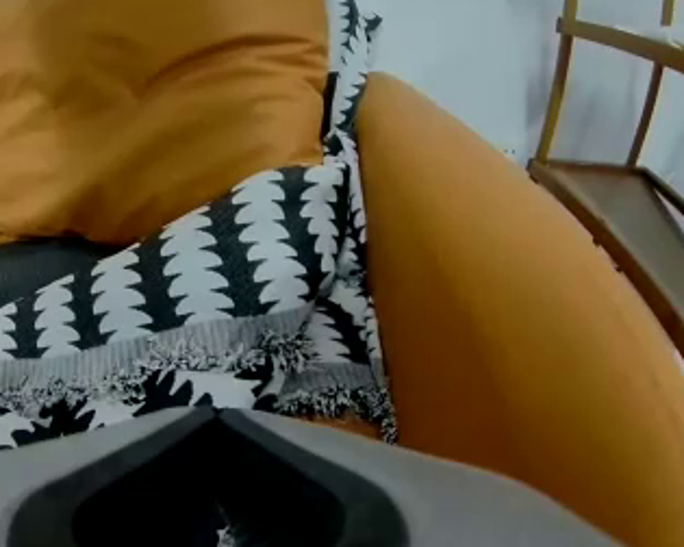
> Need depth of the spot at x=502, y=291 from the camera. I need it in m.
0.163 meters
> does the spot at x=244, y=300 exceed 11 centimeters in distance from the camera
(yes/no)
yes
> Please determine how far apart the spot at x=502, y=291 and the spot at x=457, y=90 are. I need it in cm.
48.7 centimeters
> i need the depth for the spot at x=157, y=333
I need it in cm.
22.4 centimeters
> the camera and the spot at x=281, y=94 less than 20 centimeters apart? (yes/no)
no
